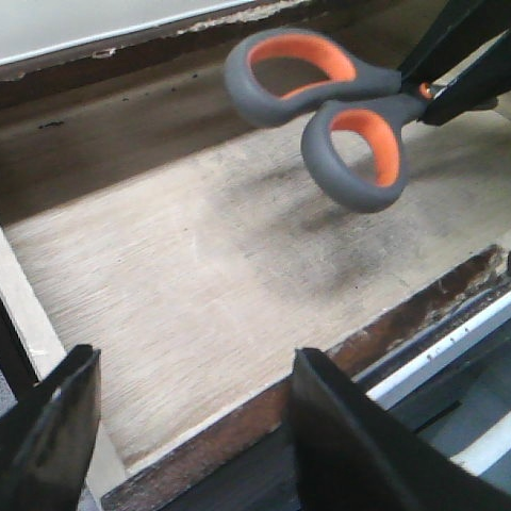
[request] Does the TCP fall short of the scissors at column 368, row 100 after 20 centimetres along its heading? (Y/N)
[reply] N.
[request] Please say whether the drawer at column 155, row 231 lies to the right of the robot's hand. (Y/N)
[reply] N.
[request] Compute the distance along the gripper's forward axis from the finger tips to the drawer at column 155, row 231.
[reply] 15.0 centimetres.
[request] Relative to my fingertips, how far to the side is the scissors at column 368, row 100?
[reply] 7.2 centimetres to the right.
